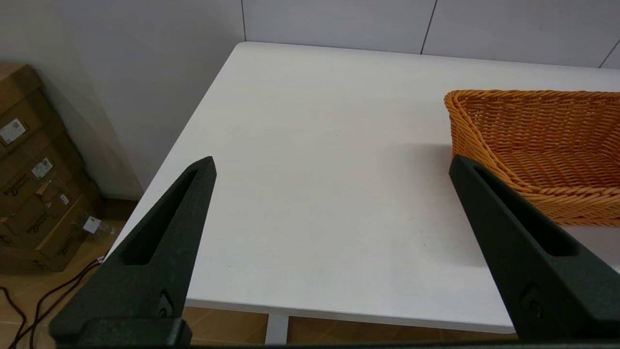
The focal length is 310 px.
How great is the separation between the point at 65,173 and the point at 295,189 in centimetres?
95.1

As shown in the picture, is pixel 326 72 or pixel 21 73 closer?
pixel 326 72

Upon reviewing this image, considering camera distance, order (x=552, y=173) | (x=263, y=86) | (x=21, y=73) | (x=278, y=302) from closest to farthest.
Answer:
(x=278, y=302), (x=552, y=173), (x=263, y=86), (x=21, y=73)

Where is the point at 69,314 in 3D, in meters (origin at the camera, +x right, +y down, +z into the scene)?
(-0.048, 0.026, 0.060)

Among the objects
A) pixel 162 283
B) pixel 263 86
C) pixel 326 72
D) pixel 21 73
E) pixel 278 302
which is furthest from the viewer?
pixel 21 73

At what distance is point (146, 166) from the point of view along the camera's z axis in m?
1.024

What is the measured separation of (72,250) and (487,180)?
1293 millimetres

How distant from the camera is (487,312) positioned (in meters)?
0.288

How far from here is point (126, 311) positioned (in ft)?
0.201

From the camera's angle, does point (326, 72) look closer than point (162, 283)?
No

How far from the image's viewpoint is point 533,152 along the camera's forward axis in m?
0.445

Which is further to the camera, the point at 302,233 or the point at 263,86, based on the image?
the point at 263,86

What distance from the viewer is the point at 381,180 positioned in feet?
1.326

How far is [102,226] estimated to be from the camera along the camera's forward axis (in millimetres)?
1109

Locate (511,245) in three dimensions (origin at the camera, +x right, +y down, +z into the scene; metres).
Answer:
(0.053, 0.018, 0.084)

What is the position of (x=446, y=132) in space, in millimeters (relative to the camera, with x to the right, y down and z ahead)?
(208, -74, 493)

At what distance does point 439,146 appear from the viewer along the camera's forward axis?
1.524ft

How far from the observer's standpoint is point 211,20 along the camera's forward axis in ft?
2.192

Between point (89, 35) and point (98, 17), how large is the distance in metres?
0.062

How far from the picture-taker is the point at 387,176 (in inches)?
16.18

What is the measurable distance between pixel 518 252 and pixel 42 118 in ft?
3.711

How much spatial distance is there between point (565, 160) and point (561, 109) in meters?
0.073

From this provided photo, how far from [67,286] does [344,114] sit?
3.438ft
